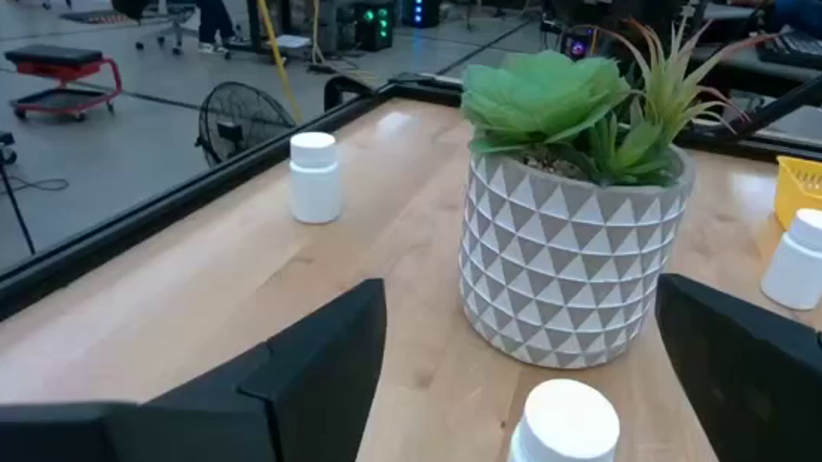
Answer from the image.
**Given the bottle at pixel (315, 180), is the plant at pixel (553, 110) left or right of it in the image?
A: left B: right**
B

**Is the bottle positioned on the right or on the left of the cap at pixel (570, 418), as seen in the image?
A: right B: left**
B

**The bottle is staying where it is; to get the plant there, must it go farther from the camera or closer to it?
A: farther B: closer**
A

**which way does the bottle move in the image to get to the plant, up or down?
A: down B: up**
B

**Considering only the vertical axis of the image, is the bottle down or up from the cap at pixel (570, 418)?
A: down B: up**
B

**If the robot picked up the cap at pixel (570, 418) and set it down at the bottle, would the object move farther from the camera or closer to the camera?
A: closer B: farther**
B

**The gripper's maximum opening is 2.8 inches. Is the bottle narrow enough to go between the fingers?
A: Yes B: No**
A

